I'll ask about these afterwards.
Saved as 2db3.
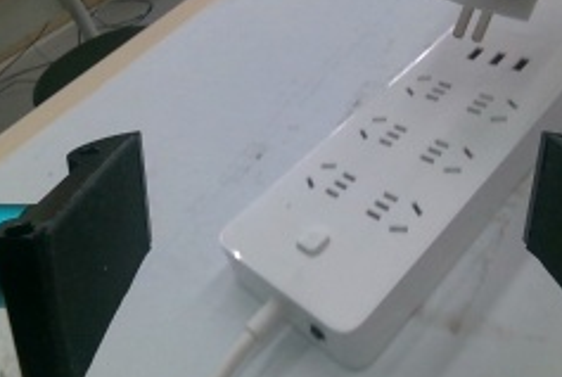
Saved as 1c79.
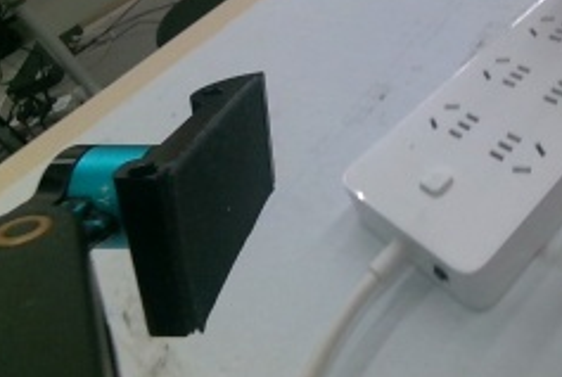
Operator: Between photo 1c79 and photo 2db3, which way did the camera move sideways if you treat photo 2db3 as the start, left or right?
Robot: left
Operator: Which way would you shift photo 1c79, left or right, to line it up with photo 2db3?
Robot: left
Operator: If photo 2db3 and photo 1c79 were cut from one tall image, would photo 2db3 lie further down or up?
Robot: up
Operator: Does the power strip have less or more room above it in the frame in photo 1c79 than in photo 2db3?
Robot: less
